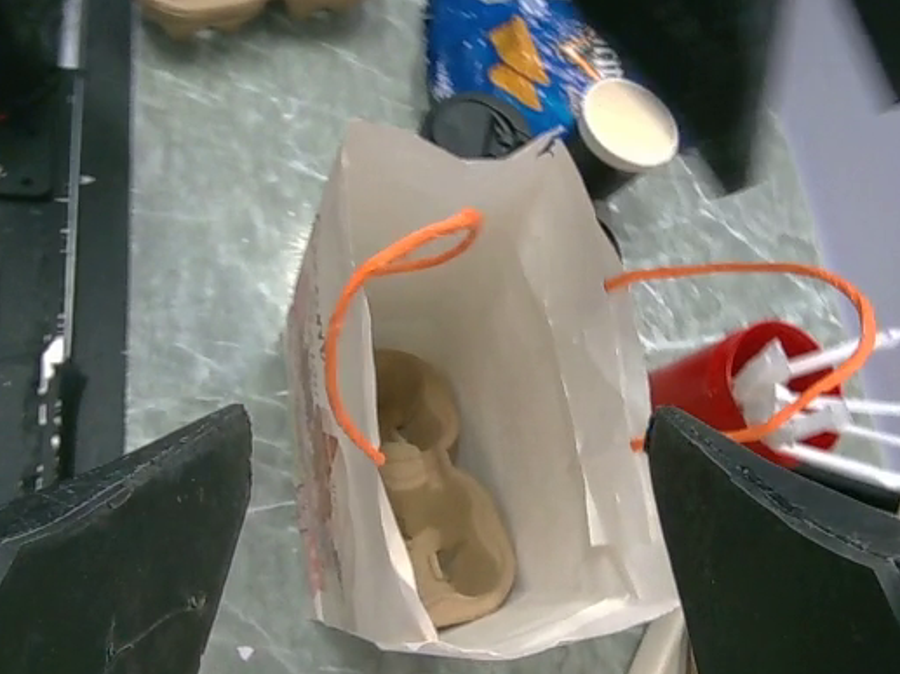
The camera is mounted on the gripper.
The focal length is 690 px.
from the fingertips, is the lid at (474, 124) under 21 cm away
(yes/no) -> No
